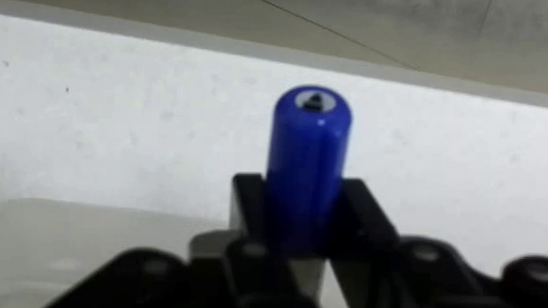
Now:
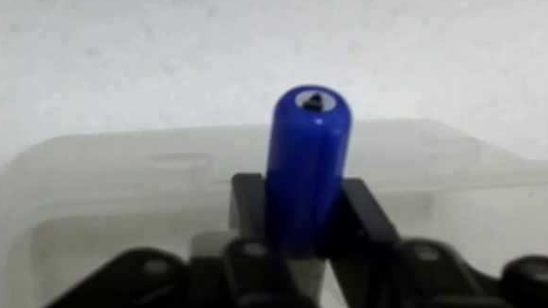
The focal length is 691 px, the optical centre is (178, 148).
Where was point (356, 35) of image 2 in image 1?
hidden
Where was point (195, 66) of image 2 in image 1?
[166, 174]
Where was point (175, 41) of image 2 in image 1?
[155, 151]
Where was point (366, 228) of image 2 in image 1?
on the gripper
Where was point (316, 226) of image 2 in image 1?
on the gripper
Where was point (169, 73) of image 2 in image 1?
[142, 176]
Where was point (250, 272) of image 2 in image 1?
on the gripper
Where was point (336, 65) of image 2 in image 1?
hidden
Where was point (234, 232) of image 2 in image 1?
on the gripper
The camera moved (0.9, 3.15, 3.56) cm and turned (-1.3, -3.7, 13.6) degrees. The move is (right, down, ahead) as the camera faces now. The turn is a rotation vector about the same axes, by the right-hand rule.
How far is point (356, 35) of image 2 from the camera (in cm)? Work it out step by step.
Same point in image 1: hidden, so can't triangulate
Depth ≈ 24.8 cm
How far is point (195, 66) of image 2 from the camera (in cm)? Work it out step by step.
Same point in image 1: (166, 174)
Lens distortion: small
With the camera's turn undone = (166, 174) rotated by (1.3, 3.7, -13.6) degrees = (215, 155)
Shift in y = 155 - 66 = 89 px
Pixels from centre = 155 - 148 = 7 px
Depth = (focal length × move down - pixels from centre × move ahead) / shift = (691 × 3.15 - 7 × 3.56) / 89 = (2176.65 - 24.92) / 89 = 2151.73 / 89 = 24.2 cm
